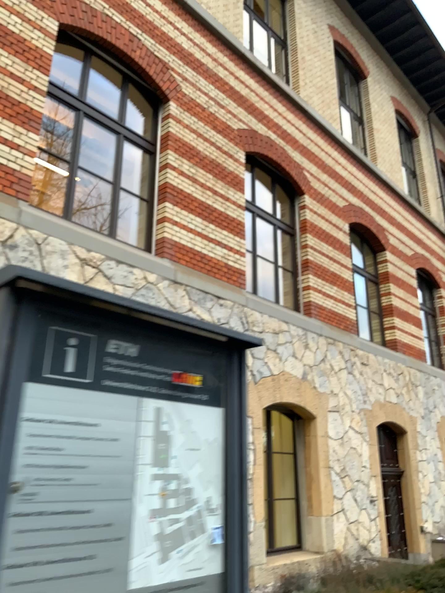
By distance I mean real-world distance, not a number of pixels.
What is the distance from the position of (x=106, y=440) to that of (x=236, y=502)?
2.05 ft

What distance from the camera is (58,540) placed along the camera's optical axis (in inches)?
54.8

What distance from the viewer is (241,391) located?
6.78 ft

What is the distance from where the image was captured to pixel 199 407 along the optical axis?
75.9 inches

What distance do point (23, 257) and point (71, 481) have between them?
11.5 ft

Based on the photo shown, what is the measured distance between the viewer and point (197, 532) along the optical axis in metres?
1.77

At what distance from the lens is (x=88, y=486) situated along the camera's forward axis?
4.92 ft

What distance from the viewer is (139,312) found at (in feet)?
5.70

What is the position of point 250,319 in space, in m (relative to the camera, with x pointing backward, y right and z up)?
(-2.24, 0.13, -0.13)

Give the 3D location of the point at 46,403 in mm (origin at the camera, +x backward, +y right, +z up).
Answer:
(-1467, -518, -333)

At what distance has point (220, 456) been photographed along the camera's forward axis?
1.94 metres

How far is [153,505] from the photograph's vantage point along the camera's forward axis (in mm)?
1658

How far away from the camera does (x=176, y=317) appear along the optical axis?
183 cm

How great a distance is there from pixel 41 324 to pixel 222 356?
0.82m

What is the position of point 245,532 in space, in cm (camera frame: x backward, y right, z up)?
(-188, 9, -92)
